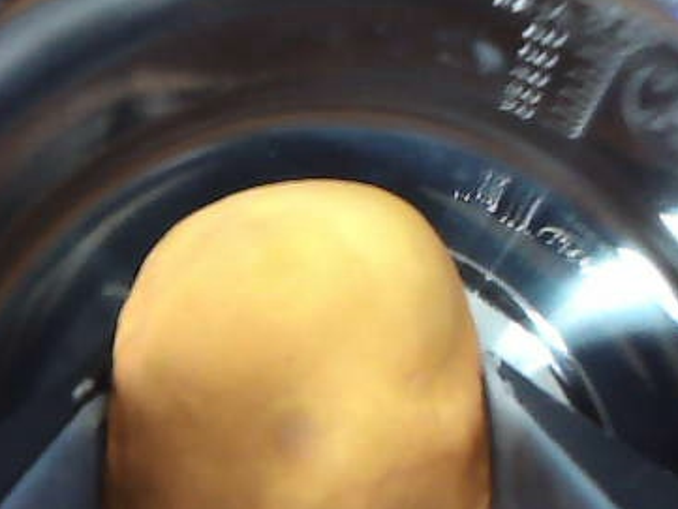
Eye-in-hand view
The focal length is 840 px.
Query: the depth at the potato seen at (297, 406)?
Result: About 10.7 cm.
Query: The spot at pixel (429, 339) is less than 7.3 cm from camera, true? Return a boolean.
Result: False
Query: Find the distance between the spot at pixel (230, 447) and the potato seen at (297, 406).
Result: About 1.0 cm.
